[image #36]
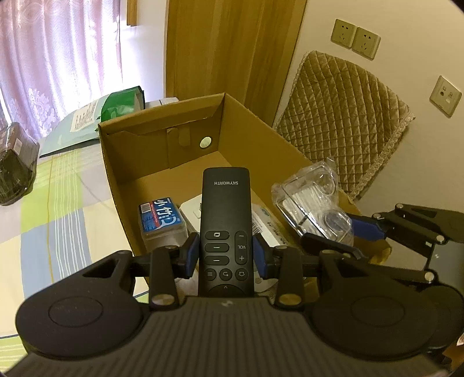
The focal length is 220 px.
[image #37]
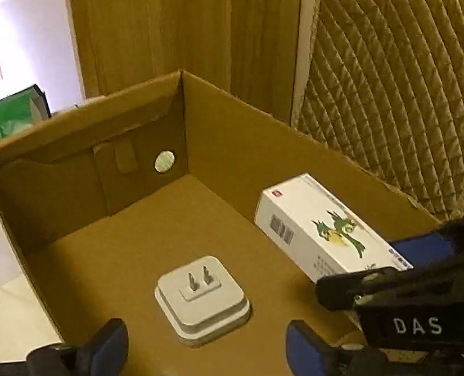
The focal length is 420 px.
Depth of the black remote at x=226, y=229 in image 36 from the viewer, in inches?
6.0 in
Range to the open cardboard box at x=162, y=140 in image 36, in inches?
13.0 in
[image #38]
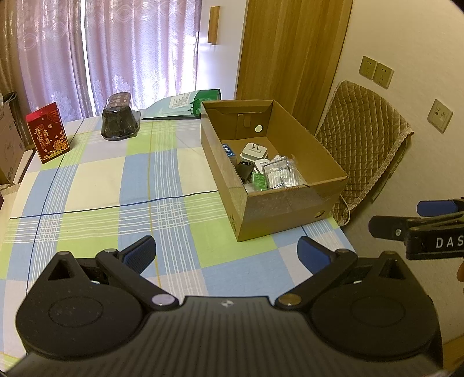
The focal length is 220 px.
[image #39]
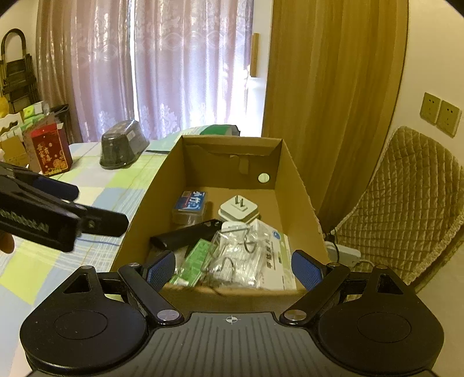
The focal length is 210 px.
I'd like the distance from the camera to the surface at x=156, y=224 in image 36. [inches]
9.6 in
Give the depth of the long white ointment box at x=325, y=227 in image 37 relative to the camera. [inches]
8.7 in
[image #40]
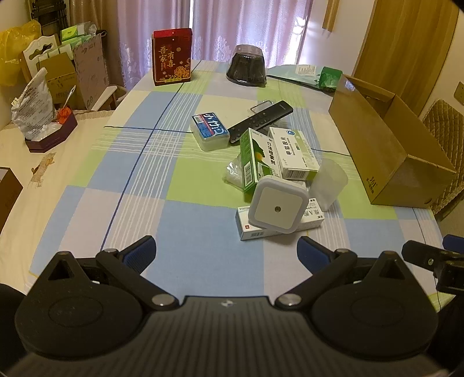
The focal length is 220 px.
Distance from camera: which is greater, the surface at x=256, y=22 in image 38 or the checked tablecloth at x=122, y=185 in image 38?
the surface at x=256, y=22 in image 38
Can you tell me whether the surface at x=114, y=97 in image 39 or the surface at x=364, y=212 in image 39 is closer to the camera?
the surface at x=364, y=212 in image 39
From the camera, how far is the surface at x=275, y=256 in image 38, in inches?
14.9 in
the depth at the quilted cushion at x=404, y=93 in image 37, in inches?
26.3 in
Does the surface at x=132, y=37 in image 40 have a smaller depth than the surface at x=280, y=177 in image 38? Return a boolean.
false
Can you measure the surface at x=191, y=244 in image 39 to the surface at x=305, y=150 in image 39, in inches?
22.8 in
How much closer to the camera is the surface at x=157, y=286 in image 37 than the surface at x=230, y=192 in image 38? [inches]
2.4 in
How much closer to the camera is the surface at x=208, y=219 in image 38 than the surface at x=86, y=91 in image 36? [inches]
23.7 in
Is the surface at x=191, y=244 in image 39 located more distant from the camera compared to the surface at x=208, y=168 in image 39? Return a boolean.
false
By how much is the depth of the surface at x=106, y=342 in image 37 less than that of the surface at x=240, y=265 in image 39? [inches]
5.9 in
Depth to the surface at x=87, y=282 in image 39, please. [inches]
2.8 in
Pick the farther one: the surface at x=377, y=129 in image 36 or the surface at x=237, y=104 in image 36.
the surface at x=377, y=129 in image 36
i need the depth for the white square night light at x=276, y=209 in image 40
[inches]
9.8 in
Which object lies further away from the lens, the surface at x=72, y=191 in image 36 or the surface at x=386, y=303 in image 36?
the surface at x=72, y=191 in image 36
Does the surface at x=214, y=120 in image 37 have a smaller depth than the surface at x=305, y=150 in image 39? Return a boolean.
true
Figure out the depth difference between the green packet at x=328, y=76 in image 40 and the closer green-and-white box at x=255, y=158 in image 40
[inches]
11.6 in
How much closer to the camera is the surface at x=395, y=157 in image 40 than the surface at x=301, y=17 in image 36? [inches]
11.7 in
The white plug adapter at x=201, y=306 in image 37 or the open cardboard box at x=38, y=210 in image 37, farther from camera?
the open cardboard box
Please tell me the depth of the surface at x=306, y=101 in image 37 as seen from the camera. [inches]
33.2 in
